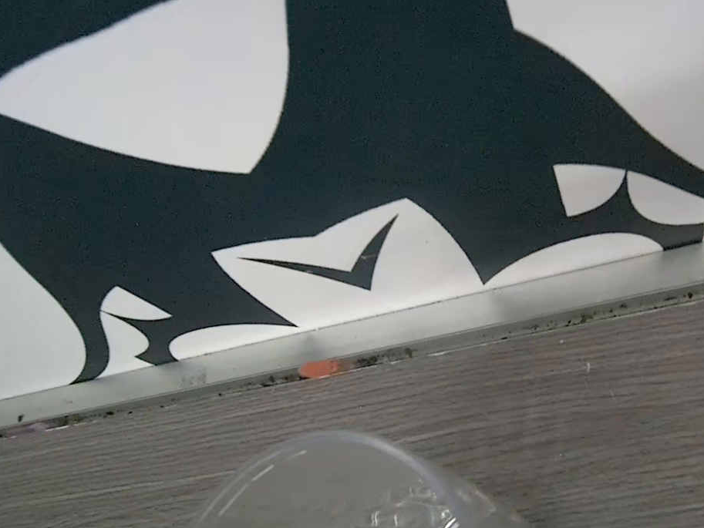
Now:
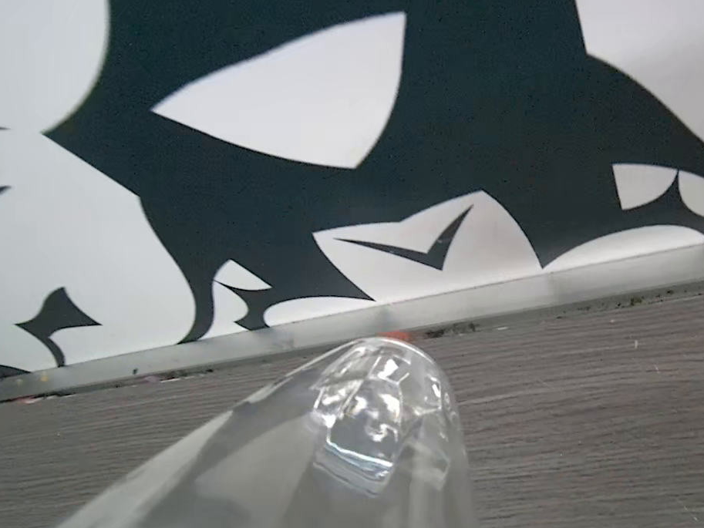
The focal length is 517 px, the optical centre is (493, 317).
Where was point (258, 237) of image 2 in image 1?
[145, 258]
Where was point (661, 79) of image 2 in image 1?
[603, 64]
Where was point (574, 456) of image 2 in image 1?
[522, 499]
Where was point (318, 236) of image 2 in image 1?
[218, 255]
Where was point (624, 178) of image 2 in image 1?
[568, 181]
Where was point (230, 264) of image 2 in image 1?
[116, 291]
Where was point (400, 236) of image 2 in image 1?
[317, 252]
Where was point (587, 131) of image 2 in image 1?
[522, 127]
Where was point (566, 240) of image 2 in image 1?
[507, 252]
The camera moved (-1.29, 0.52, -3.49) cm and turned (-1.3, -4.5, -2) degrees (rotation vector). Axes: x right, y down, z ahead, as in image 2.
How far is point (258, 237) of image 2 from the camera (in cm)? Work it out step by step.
In image 1: (145, 258)
Lens distortion: small
With the camera's turn undone = (145, 258) rotated by (1.3, 4.5, 2) degrees = (203, 238)
Shift in x = 203 - 258 = -55 px
Pixels from centre = 203 - 493 = -290 px
Depth = (focal length · move right - pixels from centre · move ahead) / shift = (517 · (-1.29) - (-290) · (-3.49)) / (-55) = (-666.93 - 1012.1) / (-55) = -1679.03 / (-55) = 30.5 cm
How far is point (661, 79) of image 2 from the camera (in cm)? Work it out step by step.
In image 1: (603, 64)
Lens distortion: small, but non-square pixels can throw off triangulation
Depth ≈ 20.6 cm
